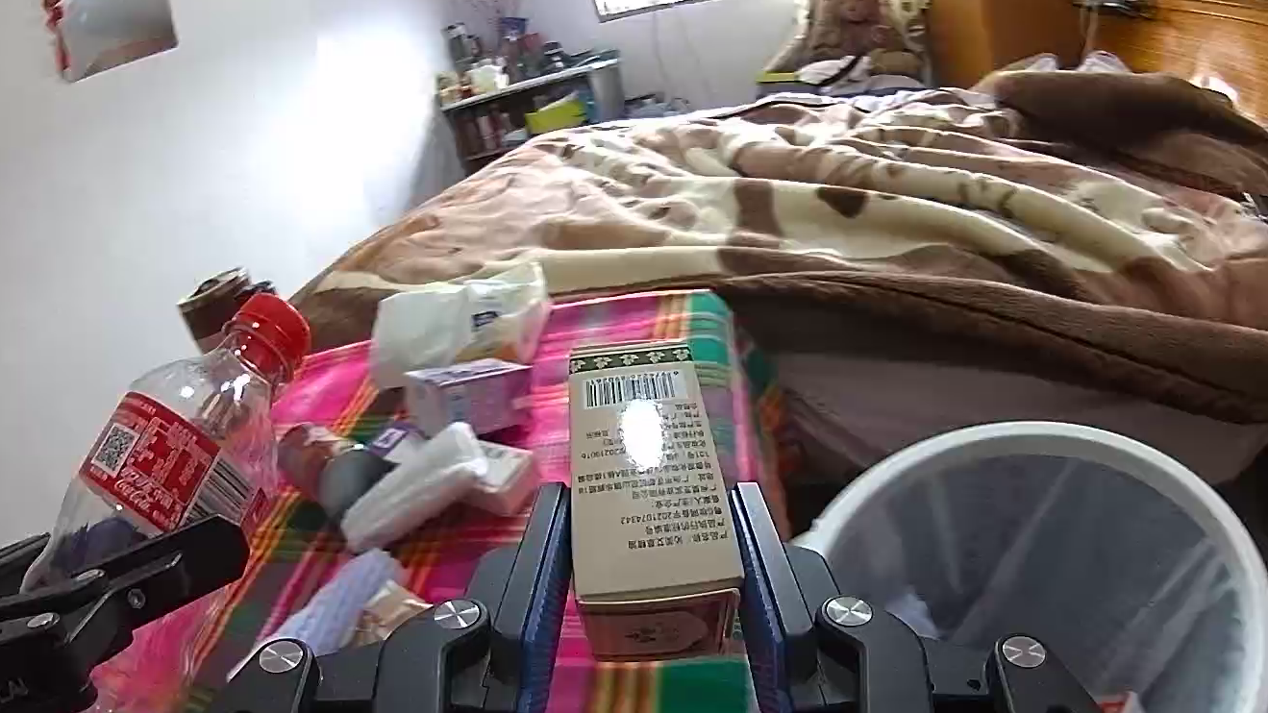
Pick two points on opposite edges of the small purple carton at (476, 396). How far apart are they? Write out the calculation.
Physical span ≈ 8.0 cm
Opposite edges: (406, 406), (528, 390)
Apparent span = √((528 − 406)² + (406 − 390)²) = 123 px
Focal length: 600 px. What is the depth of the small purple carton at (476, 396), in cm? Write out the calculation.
Distance = focal length × physical span / apparent span = 600 × 8.0 / 123 = 39.0 cm
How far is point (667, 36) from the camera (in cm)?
242.9
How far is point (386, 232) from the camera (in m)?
0.994
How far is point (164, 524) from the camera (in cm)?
11.3
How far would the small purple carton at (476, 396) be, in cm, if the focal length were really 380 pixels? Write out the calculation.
Distance = focal length × physical span / apparent span = 380 × 8.0 / 123 = 24.7 cm
